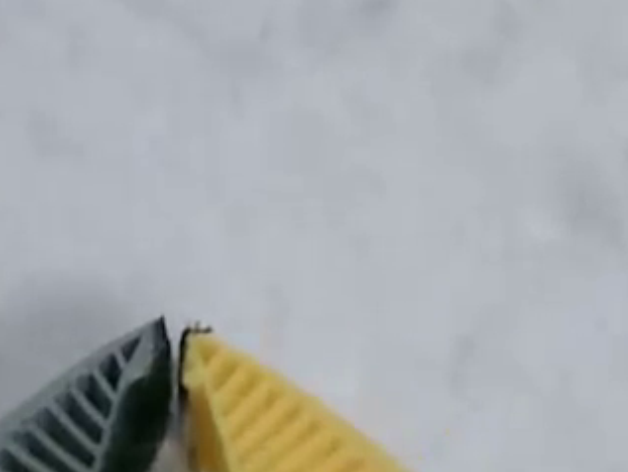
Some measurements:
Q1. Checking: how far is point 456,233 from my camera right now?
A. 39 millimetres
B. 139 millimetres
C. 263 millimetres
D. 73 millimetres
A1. B

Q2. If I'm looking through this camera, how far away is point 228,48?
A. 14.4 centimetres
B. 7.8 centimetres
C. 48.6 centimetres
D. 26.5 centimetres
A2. A

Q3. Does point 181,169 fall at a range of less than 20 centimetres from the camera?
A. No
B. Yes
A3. B

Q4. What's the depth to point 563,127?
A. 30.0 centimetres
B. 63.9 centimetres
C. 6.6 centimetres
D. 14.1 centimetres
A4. D

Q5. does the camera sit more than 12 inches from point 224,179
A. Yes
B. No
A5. B

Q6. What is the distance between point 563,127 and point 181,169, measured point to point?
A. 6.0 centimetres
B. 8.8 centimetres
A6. A

